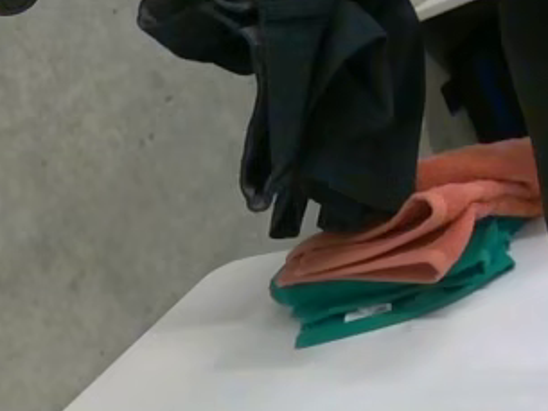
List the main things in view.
dark cloth, orange cloth, green cloth, white tag, white surface
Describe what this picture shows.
A dark piece of cloth hangs above a white surface, over a folded orange cloth stacked on a folded green one, with a grey speckled surface to the left.
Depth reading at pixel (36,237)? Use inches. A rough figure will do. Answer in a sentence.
I'd estimate 31 inches.
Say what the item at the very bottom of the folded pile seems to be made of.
It seems to be made of fabric.
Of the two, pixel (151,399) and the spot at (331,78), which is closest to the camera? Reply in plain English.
The spot at (331,78), by the look of it.
